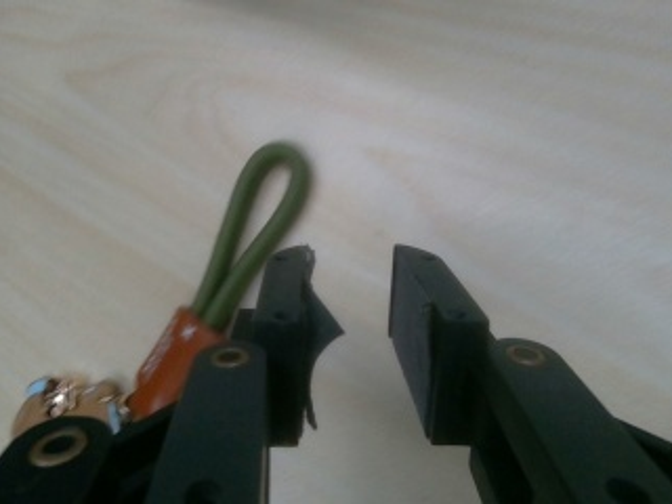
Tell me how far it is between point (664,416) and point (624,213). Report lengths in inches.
About 2.1 inches, straight-line.
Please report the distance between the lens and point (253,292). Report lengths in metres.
Roughly 0.157 metres from the viewpoint.
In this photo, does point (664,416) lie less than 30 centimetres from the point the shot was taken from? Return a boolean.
true
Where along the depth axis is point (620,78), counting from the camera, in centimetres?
Estimated at 13.7 centimetres.
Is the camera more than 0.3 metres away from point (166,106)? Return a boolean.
false
